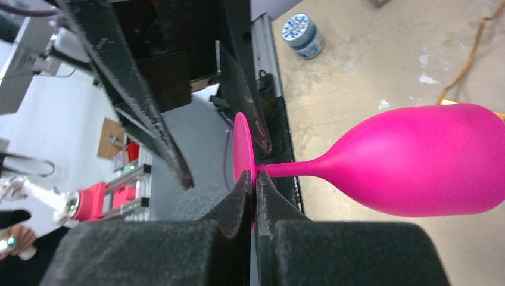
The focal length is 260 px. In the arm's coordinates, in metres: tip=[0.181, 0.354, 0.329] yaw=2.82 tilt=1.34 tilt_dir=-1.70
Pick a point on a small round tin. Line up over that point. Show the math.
Small round tin: pixel (302, 36)
Going straight down, the gripper lands at: (389, 218)
Offset right in the picture: about -0.079 m
Offset up in the picture: about 0.337 m
Picture right, in the arm's axes = (cos(yaw), sin(yaw)) = (cos(2.82), sin(2.82)) = (-0.949, 0.316)
Picture up, in the arm's axes = (-sin(yaw), cos(yaw)) = (-0.316, -0.949)
Move = offset right * picture right + offset up * picture up = -0.079 * (-0.949, 0.316) + 0.337 * (-0.316, -0.949) = (-0.032, -0.345) m
Target = tip + move = (0.181, 0.354) + (-0.032, -0.345) = (0.149, 0.009) m
Length of the move = sqrt((-0.032)^2 + (-0.345)^2) = 0.346 m
Lined up before moving (within 0.02 m)? 0.346 >= 0.02, so no
